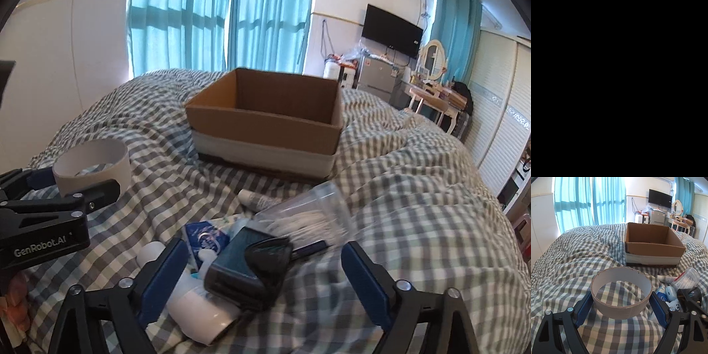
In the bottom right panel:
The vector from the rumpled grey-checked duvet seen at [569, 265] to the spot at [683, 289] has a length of 29.2 cm.
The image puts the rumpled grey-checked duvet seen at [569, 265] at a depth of 18.9 cm.
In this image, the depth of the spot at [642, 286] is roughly 12.8 cm.
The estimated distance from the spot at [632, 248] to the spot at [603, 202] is 234.2 cm.
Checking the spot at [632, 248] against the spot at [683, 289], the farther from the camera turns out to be the spot at [632, 248].
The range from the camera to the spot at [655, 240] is 41.3 cm.
